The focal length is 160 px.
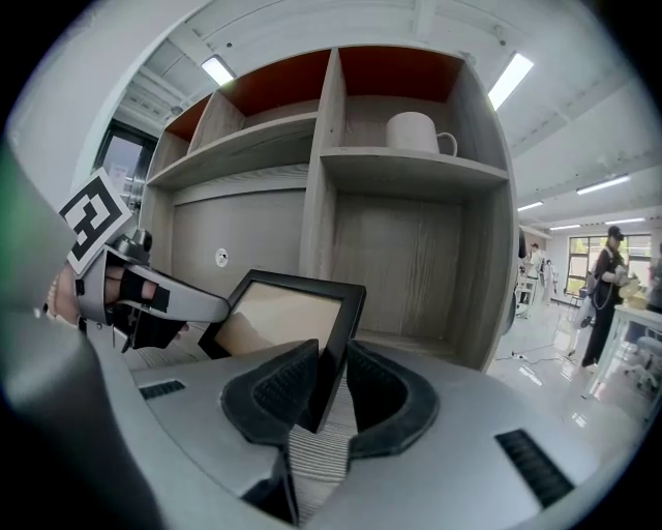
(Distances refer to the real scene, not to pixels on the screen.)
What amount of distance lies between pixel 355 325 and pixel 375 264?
191 millimetres

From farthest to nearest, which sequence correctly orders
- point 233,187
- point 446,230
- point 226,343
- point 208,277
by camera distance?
point 208,277
point 233,187
point 446,230
point 226,343

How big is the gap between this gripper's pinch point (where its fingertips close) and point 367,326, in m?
0.220

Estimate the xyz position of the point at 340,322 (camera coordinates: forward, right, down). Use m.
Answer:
(0.117, 0.005, 0.045)

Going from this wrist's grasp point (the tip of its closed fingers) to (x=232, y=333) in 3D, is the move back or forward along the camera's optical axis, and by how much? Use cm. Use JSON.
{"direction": "forward", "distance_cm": 2.2}

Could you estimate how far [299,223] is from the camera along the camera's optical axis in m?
0.314

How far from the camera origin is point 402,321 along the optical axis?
284mm

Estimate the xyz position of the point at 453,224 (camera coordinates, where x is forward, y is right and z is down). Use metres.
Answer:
(0.248, 0.227, -0.076)

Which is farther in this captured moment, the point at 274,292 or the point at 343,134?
the point at 343,134

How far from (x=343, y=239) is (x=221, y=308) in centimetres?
23.0

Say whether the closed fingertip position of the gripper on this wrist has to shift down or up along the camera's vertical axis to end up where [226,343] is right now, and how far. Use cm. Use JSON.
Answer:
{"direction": "down", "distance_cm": 2.3}

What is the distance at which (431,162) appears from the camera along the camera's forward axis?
14.2 cm

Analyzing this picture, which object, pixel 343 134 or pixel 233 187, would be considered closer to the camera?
pixel 343 134

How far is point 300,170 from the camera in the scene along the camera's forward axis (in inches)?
11.34

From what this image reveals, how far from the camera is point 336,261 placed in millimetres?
304

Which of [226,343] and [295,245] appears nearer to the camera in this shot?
[226,343]

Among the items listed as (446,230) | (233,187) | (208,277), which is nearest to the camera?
(446,230)

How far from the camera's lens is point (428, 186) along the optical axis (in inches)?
7.97

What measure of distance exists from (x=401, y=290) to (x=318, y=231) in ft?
0.647

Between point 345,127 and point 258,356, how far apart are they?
16.25 inches

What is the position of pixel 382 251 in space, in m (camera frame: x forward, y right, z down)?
(0.285, 0.091, -0.025)

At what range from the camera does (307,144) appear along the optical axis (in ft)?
0.726

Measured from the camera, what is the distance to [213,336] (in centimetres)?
13.0

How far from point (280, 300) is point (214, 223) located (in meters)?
0.393

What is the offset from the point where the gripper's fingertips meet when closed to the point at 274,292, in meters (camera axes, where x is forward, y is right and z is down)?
(0.035, -0.049, -0.026)

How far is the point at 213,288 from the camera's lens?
0.379 metres

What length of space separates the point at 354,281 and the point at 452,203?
245mm
